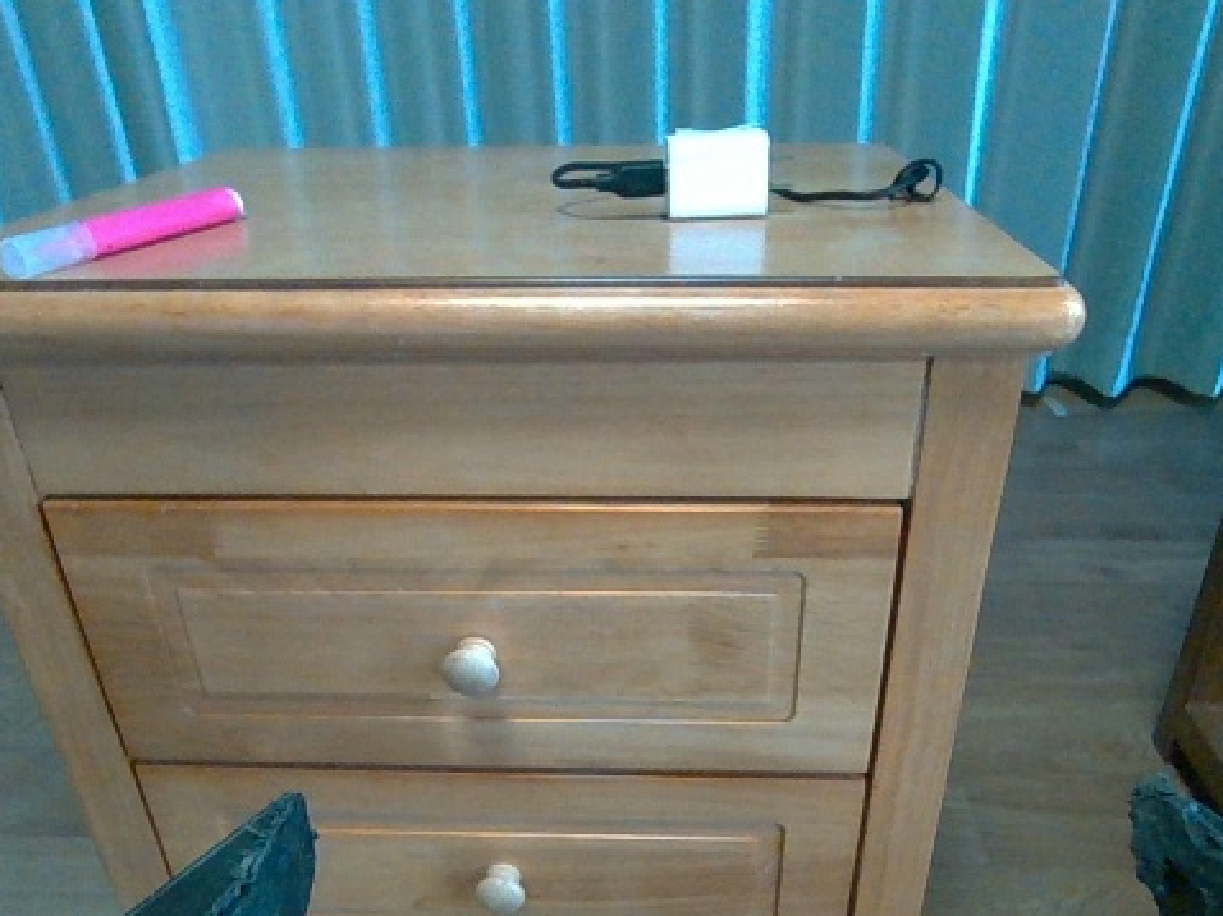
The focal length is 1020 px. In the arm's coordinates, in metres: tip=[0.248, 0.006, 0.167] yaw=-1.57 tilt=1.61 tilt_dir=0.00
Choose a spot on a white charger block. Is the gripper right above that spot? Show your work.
White charger block: at (720, 167)
Spot straight below the gripper: below the picture
Error right in the picture ≈ 0.034 m
Error up in the picture ≈ 0.419 m
Picture right, in the arm's axes = (cos(yaw), sin(yaw)) = (cos(-1.57), sin(-1.57)) = (0.001, -1.000)
Picture up, in the arm's axes = (-sin(yaw), cos(yaw)) = (1.000, 0.001)
Move = error right × picture right + error up × picture up = 0.034 × (0.001, -1.000) + 0.419 × (1.000, 0.001) = (0.419, -0.034) m
Goal = tip + move = (0.248, 0.006) + (0.419, -0.034) = (0.667, -0.028) m
Length of the move = √(0.419² + (-0.034)²) = 0.420 m
Lined up (within 0.02 m)? 0.420 ≥ 0.02, so no
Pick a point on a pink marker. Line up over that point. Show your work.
Pink marker: at (121, 229)
Spot straight below the gripper: below the picture
Error right in the picture ≈ -0.224 m
Error up in the picture ≈ 0.373 m
Picture right, in the arm's axes = (cos(yaw), sin(yaw)) = (cos(-1.57), sin(-1.57)) = (0.001, -1.000)
Picture up, in the arm's axes = (-sin(yaw), cos(yaw)) = (1.000, 0.001)
Move = error right × picture right + error up × picture up = -0.224 × (0.001, -1.000) + 0.373 × (1.000, 0.001) = (0.373, 0.224) m
Goal = tip + move = (0.248, 0.006) + (0.373, 0.224) = (0.621, 0.230) m
Length of the move = √(0.373² + 0.224²) = 0.435 m
Lined up to begin with (within 0.02 m)? 0.435 ≥ 0.02, so no
